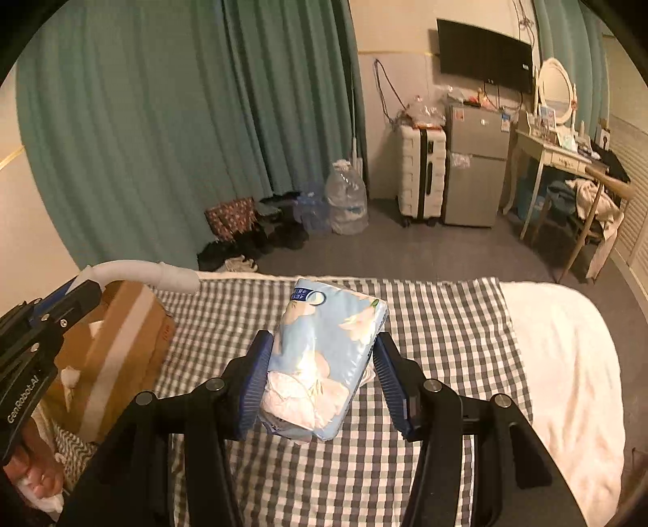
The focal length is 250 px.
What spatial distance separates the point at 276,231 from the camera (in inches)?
60.85

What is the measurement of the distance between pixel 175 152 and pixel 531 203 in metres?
2.11

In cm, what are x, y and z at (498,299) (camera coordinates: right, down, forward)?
(26.9, 4.2, 31.7)

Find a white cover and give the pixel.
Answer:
(567, 365)

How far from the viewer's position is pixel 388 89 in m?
1.27

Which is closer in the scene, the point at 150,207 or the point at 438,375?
the point at 438,375

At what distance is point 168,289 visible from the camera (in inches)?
17.54

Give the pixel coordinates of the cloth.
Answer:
[425, 324]

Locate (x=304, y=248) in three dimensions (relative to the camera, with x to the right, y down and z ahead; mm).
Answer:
(-120, -142, 1481)

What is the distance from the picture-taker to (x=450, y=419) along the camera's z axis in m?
0.06

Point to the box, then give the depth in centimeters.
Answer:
[118,345], 24.7 centimeters

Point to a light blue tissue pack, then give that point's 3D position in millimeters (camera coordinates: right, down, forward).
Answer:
(324, 357), at (0, 37, 104)

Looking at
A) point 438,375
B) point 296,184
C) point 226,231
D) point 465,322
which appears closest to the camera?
point 438,375

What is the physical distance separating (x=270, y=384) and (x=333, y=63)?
1.86m

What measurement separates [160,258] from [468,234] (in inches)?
69.33

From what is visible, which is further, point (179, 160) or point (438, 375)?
point (179, 160)

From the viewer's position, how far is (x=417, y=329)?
326 mm

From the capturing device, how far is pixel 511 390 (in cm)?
22.7

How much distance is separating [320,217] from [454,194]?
2.755 ft

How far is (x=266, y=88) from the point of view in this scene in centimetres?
144.7

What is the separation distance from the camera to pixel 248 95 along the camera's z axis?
1469 millimetres
